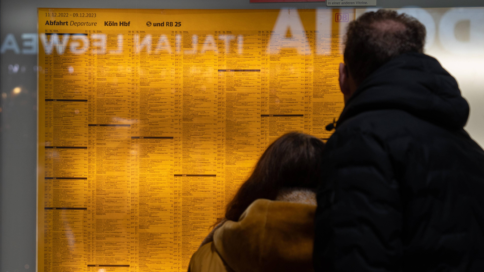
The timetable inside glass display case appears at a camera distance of 37.6 inches.
